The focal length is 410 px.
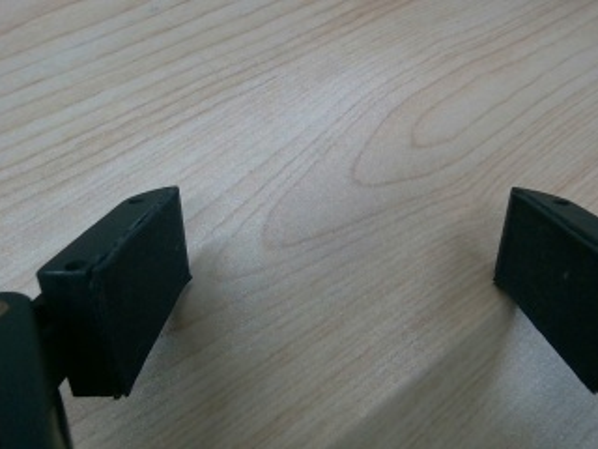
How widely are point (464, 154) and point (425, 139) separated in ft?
0.041

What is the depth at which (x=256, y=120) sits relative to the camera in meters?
0.124

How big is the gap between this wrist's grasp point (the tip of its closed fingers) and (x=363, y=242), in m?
0.012

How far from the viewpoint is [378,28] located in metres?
0.139

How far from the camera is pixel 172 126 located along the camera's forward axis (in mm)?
124

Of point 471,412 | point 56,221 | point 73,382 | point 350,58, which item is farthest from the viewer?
point 350,58

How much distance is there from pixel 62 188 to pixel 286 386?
0.083 metres

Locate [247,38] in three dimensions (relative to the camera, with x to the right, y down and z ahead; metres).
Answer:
(-0.017, -0.063, 0.138)

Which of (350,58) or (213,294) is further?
(350,58)

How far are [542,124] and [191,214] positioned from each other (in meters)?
0.109

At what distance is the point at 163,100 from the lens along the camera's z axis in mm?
128

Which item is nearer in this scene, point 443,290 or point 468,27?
point 443,290

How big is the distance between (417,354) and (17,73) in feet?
0.483

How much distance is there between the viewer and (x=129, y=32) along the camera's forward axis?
0.140 m

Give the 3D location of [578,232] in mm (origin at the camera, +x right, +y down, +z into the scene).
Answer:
(51, 2, 71)

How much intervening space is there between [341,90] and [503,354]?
0.089 metres

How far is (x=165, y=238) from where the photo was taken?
8.5cm

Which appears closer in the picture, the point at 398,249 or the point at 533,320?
the point at 533,320

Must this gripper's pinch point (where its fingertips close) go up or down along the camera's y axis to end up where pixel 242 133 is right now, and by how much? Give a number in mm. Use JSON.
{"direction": "up", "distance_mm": 23}

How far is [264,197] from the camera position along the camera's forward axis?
11.4cm

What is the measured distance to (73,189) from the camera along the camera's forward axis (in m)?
0.116

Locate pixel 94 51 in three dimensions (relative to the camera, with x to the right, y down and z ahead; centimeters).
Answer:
(-6.7, -5.7, 13.7)

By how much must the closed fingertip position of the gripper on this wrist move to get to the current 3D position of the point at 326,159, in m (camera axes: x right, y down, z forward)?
(-0.002, -0.014, 0.011)

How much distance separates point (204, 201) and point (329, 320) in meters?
0.047

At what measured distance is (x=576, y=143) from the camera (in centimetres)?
11.9

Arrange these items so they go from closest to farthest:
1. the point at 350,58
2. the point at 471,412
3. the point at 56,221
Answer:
the point at 471,412
the point at 56,221
the point at 350,58

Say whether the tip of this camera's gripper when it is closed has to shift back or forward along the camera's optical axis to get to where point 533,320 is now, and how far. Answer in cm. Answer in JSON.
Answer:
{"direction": "back", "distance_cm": 2.5}
